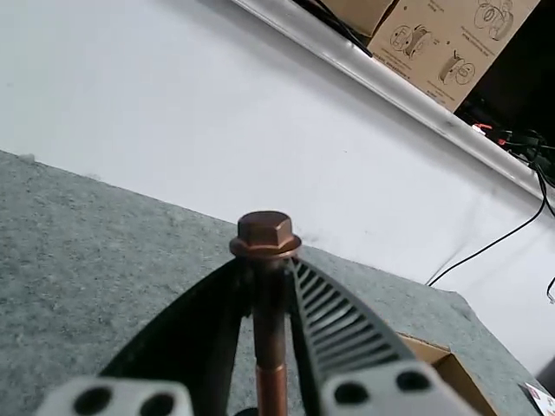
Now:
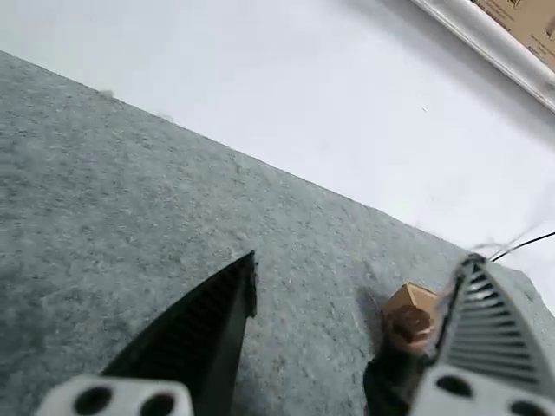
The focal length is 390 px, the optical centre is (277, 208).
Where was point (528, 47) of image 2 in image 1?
[426, 91]
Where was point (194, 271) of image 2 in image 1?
[127, 332]
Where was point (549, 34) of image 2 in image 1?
[442, 79]
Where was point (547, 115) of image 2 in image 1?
[453, 148]
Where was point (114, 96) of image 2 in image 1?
[35, 160]
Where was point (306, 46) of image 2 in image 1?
[228, 101]
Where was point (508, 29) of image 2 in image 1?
[407, 76]
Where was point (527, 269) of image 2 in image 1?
[461, 290]
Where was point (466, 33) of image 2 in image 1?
[370, 83]
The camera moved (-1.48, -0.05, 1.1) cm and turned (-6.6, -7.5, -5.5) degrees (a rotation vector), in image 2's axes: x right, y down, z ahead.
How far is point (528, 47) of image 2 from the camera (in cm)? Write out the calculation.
In image 1: (426, 91)
Lens distortion: small
Corrected for the turn = (426, 91) rotated by (6.6, 7.5, 5.5) degrees = (510, 50)
Shift in x = 510 - 528 = -18 px
Pixels from centre = 510 - 277 = 233 px
Depth = (focal length * move right - pixels from centre * move ahead) / shift = (390 * (-1.48) - 233 * 1.1) / (-18) = (-577.2 - 256.3) / (-18) = -833.5 / (-18) = 46.3 cm
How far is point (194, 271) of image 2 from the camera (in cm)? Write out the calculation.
In image 1: (127, 332)
Lens distortion: small
Corrected for the turn = (127, 332) rotated by (6.6, 7.5, 5.5) degrees = (178, 269)
Shift in x = 178 - 194 = -16 px
Pixels from centre = 178 - 277 = -99 px
Depth = (focal length * move right - pixels from centre * move ahead) / shift = (390 * (-1.48) - (-99) * 1.1) / (-16) = (-577.2 - (-108.9)) / (-16) = -468.3 / (-16) = 29.3 cm
